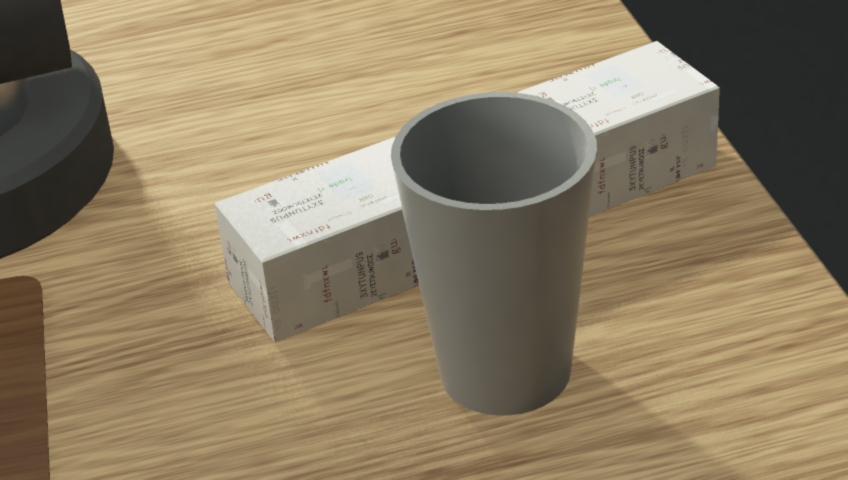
Camera-wise, the point at column 769, row 85 or the cup @ column 502, row 252, which is closer? -> The cup @ column 502, row 252, it seems.
Distance of the point at column 748, row 213 from the lens? (in cm) Roughly is fine. -> 68 cm, roughly.
What's the distance from my viewpoint to the point at column 614, row 30? (in cm) Roughly is fine. -> Somewhere near 79 cm.
Tell me the distance between the camera and the point at column 748, row 159. (in cm) Roughly is fine. -> It's roughly 191 cm from the lens.
From the camera's viewpoint, is the point at column 443, row 136 closer in than the point at column 142, row 158? Yes or no? -> Yes.
I'm checking: the point at column 129, row 171 further than 50 cm from the camera? Yes or no? -> Yes.
